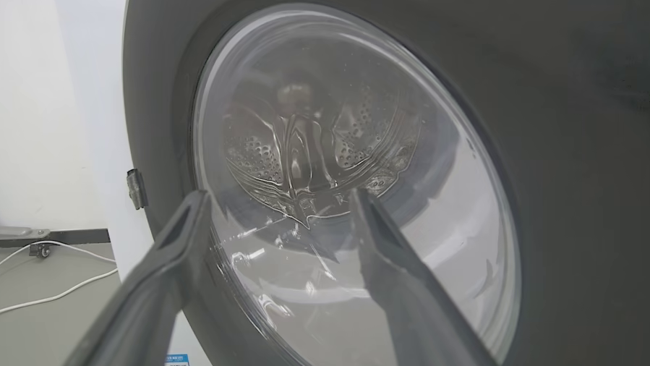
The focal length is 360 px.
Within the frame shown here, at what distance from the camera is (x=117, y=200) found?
0.429 meters

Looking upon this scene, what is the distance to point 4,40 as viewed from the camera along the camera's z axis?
2.648 feet

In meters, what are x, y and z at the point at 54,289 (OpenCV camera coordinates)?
(-0.732, 0.291, 0.883)

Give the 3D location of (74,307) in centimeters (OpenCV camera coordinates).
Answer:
(-63.1, 31.5, 82.8)

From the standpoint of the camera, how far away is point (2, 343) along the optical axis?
714 millimetres

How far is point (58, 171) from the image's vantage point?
964mm

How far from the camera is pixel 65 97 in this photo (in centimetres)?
88.0

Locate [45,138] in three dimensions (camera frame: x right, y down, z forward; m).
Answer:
(-0.793, -0.127, 0.919)

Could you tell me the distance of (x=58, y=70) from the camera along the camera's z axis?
33.47 inches

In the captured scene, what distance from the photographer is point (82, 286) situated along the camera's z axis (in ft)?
2.941

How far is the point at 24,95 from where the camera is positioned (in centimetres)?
86.7

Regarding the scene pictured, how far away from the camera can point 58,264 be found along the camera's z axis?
978 mm
